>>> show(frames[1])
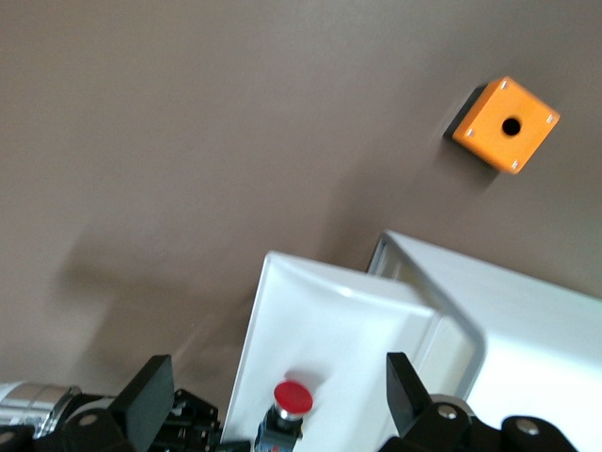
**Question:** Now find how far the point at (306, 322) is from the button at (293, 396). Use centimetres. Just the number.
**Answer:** 7.1

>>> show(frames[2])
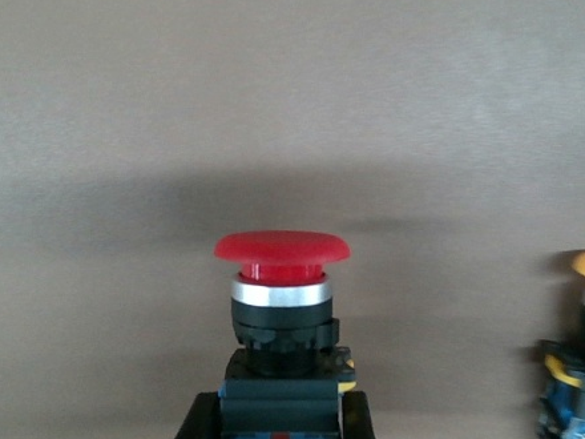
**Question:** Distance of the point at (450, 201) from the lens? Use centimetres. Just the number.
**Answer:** 18.7

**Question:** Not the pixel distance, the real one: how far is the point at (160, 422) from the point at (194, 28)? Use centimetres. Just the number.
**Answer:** 15.9

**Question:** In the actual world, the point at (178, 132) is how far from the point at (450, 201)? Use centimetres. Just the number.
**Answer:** 10.5

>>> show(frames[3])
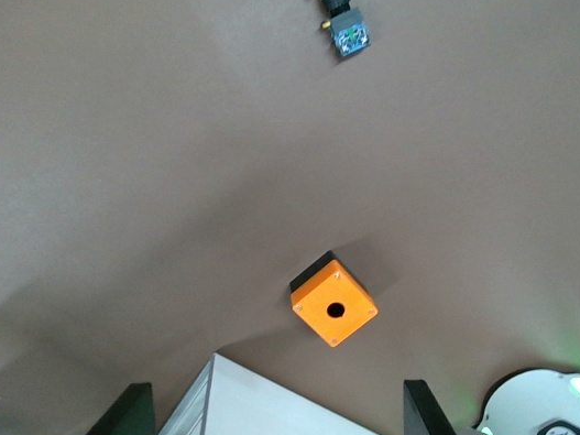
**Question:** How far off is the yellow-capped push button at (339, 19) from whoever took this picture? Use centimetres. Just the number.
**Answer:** 43.0

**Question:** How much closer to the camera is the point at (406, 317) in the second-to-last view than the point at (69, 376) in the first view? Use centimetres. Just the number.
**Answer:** 34.7

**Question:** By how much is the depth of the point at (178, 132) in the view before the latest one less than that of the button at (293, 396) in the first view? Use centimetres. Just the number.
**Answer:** 14.2

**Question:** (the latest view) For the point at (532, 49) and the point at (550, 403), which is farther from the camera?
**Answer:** point at (550, 403)

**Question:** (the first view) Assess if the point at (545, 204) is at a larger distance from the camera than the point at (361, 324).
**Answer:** Yep.

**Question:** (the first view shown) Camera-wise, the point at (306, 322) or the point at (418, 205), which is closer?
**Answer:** point at (306, 322)

